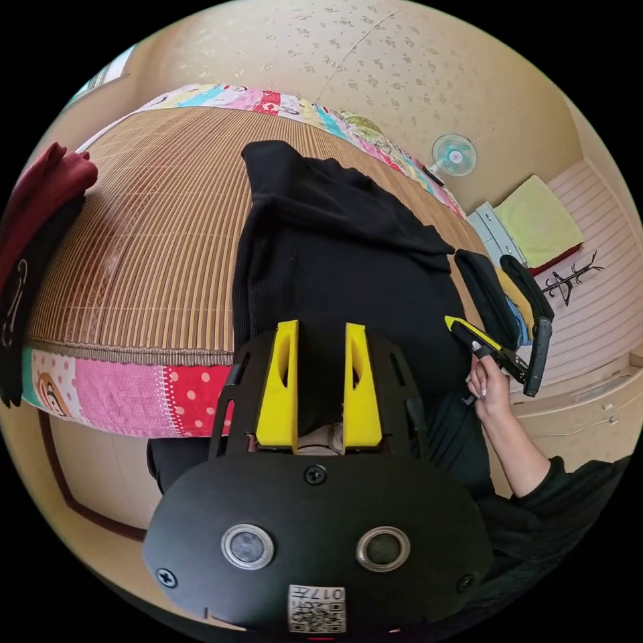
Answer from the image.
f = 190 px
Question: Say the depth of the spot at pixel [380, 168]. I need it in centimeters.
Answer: ~61.5 centimeters

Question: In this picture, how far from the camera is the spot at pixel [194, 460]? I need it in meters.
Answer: ~0.157 meters

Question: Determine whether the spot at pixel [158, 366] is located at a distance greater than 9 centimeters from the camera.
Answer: yes

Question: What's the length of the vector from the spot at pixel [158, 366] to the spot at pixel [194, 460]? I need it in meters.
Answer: ~0.119 meters

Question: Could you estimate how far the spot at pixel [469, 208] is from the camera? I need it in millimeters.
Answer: ~1720 millimeters

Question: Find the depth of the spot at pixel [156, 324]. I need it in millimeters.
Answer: ~145 millimeters

